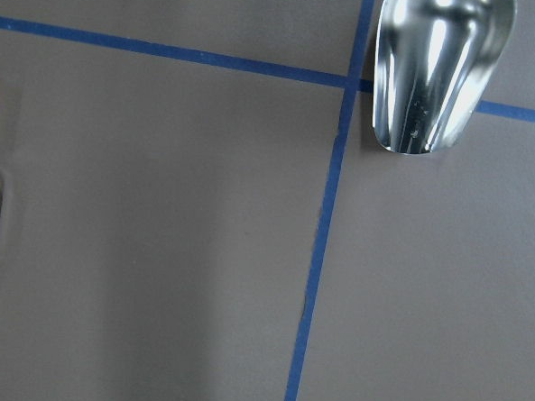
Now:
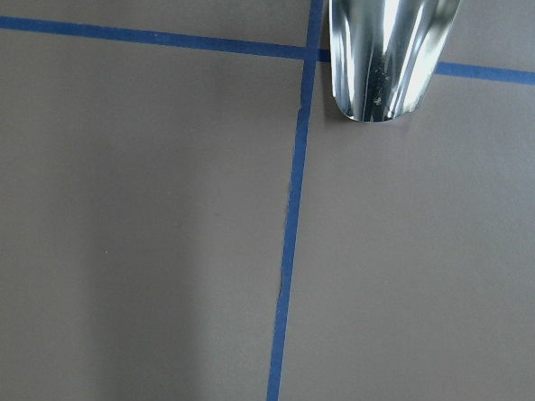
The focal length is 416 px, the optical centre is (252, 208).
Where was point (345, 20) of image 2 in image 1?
[391, 52]
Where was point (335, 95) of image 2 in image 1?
[374, 124]
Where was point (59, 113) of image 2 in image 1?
[102, 123]
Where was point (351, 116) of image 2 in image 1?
[387, 147]
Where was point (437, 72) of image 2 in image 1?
[477, 110]
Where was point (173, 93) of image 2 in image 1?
[214, 111]
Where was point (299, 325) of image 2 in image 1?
[320, 349]
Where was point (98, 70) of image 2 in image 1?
[143, 84]
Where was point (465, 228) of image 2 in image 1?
[492, 265]
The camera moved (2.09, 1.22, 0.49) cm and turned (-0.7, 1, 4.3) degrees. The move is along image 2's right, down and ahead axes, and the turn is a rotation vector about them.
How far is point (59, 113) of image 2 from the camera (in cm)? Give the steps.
In image 1: (102, 123)
Lens distortion: small
Without the rotation = (102, 123) rotated by (0.7, -1, -4.3) degrees = (87, 129)
Parallax in x = 87 - 59 = 28 px
Pixels from centre = 87 - 252 = -165 px
Depth = (focal length × move right - pixels from centre × move ahead) / parallax = (416 × 2.09 - (-165) × 0.49) / 28 = (869.44 - (-80.85)) / 28 = 950.29 / 28 = 33.9 cm
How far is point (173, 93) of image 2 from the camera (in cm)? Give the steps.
In image 1: (214, 111)
Lens distortion: small
Without the rotation = (214, 111) rotated by (0.7, -1, -4.3) degrees = (199, 109)
Parallax in x = 199 - 173 = 26 px
Pixels from centre = 199 - 252 = -53 px
Depth = (focal length × move right - pixels from centre × move ahead) / parallax = (416 × 2.09 - (-53) × 0.49) / 26 = (869.44 - (-25.97)) / 26 = 895.41 / 26 = 34.4 cm
